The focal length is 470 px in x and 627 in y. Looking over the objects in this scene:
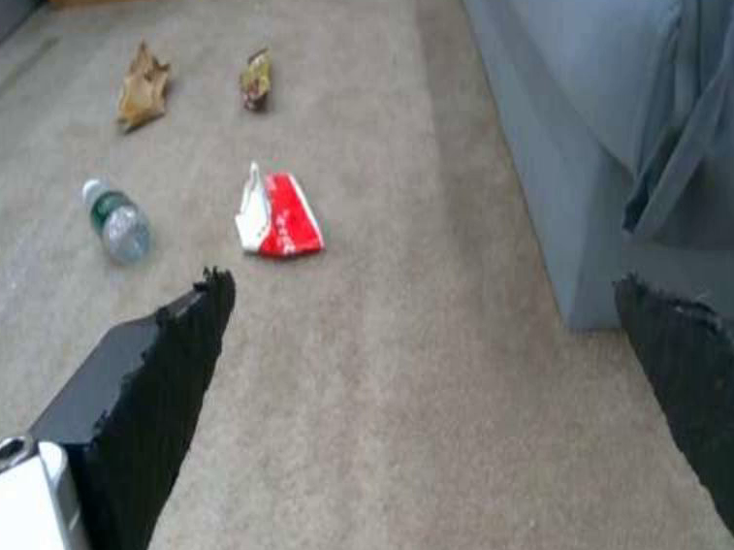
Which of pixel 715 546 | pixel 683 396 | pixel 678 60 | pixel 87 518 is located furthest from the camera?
pixel 715 546

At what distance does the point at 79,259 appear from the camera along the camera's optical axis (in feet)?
2.309

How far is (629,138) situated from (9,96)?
128.5cm

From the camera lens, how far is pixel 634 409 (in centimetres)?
45.1

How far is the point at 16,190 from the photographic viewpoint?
0.848 m

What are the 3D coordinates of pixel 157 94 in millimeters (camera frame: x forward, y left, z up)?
(983, 421, 273)

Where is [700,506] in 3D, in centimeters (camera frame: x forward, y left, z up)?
(38.8, -28.9, -15.1)

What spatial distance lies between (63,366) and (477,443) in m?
0.487

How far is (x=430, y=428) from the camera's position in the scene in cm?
46.6

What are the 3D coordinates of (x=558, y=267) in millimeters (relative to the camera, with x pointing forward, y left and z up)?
(528, -220, 6)

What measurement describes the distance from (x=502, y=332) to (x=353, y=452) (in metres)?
0.200

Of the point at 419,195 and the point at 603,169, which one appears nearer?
the point at 603,169

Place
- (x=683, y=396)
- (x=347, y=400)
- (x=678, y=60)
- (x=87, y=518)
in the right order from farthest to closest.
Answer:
(x=347, y=400) → (x=678, y=60) → (x=683, y=396) → (x=87, y=518)

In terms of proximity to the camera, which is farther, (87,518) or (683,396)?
(683,396)

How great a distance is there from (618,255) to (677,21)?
193 mm

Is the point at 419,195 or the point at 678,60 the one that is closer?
the point at 678,60

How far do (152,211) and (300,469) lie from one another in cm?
46.2

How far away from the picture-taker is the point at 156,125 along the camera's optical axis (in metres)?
0.946

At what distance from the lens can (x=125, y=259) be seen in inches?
26.75

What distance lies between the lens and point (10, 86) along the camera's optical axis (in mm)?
1147

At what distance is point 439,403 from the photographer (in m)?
0.484

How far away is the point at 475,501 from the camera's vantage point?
416 mm

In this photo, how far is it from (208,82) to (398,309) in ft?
2.281
